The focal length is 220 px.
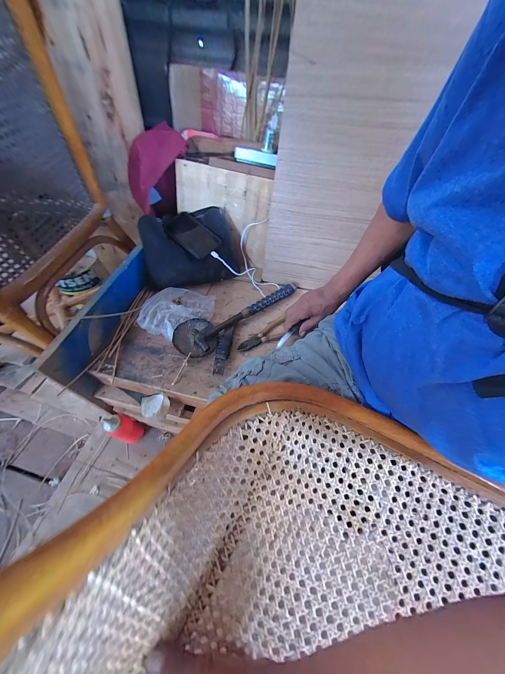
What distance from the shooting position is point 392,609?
244 mm

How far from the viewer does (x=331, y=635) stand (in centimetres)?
24.1

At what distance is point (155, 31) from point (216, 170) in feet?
1.061

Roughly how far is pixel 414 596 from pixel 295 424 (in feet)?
0.704

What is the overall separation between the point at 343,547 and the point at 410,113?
0.681 meters

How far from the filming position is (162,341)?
1.656 ft

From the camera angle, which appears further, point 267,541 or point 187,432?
point 267,541

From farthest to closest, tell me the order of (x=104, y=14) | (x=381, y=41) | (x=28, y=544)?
(x=28, y=544), (x=104, y=14), (x=381, y=41)

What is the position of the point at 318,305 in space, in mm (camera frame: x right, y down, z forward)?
(130, -61, 442)

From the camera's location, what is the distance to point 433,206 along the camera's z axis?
0.187 metres

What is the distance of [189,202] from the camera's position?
0.593m

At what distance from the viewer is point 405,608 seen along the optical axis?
24.4 centimetres

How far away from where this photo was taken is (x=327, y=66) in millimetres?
393

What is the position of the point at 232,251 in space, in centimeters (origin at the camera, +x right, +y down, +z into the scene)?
(-5.2, -22.8, 59.5)

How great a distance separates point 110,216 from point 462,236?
758 mm

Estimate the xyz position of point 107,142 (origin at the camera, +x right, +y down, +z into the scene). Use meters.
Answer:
(-0.396, -0.531, 0.611)

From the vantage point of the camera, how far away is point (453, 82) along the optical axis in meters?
0.173

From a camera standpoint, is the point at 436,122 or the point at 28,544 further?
the point at 28,544

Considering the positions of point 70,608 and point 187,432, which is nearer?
point 70,608

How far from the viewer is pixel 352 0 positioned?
1.147 feet

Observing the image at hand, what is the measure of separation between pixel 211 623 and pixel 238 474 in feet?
0.490

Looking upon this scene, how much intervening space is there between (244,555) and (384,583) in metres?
0.159

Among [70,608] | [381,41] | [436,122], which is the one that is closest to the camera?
[70,608]
